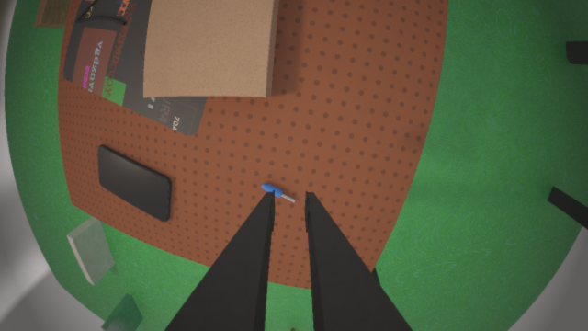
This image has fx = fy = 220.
**Question:** Find: distance between gripper tips and the plug. Give it in cm.
**Answer:** approximately 11.9 cm

**Question:** Could you work out the full three-part move from my fingertips to the box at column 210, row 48? Give it in cm.
**Answer:** left 7.7 cm; up 9.5 cm; forward 11.0 cm

**Question:** How far does the phone sit from the gripper fingertips? Give it in cm.
**Answer:** approximately 26.2 cm

**Question:** How far ahead of your fingertips is pixel column 119, row 51, counting only the way the gripper faces? Give it in cm.
**Answer:** approximately 15.6 cm

**Question:** Where's pixel column 118, row 164 relative to the claw, left or right?
**Answer:** left

**Question:** how far left or right do the fingers have to go to be in line with pixel column 119, row 51
Give it in cm.
**Answer:** left 23.7 cm

**Question:** how should the end effector move to reach pixel column 296, row 218, relative to itself
Give it in cm.
**Answer:** right 0.6 cm; down 10.0 cm; forward 10.2 cm

